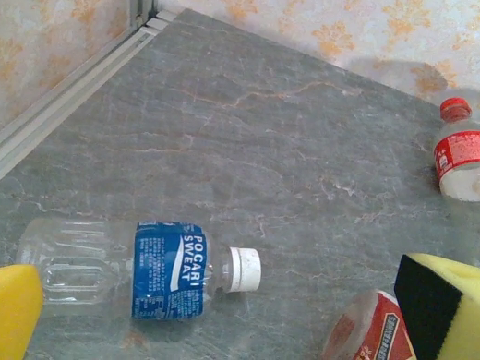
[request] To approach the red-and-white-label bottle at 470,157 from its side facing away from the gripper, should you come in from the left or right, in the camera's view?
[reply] Right
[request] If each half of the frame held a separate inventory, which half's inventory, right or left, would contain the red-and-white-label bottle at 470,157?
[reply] Right
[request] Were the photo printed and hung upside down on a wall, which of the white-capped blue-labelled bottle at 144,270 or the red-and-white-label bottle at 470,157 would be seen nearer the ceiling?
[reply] The white-capped blue-labelled bottle
